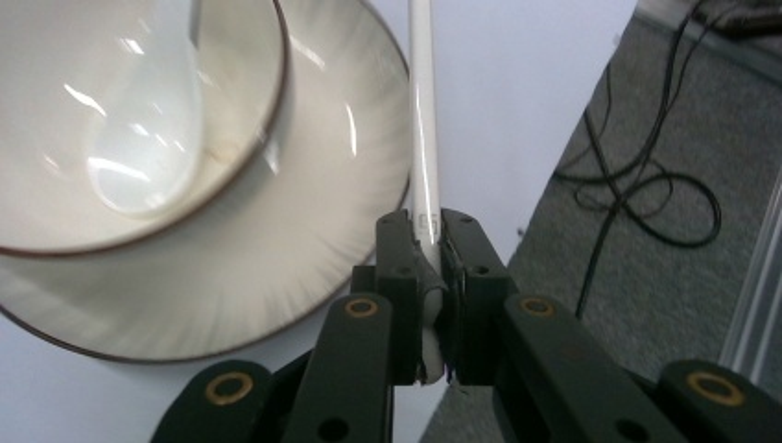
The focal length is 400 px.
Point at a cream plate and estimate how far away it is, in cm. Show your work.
Location: (174, 298)
Edges: (81, 352), (403, 61)
Span in pixels = sqrt((403 - 81)^2 + (352 - 61)^2) = 434 px
Actual span: about 16.5 cm
Depth = focal length * actual span / span in pixels = 400 * 16.5 / 434 = 15.2 cm
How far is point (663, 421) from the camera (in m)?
0.046
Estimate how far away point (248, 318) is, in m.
0.150
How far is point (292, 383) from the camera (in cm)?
6.5
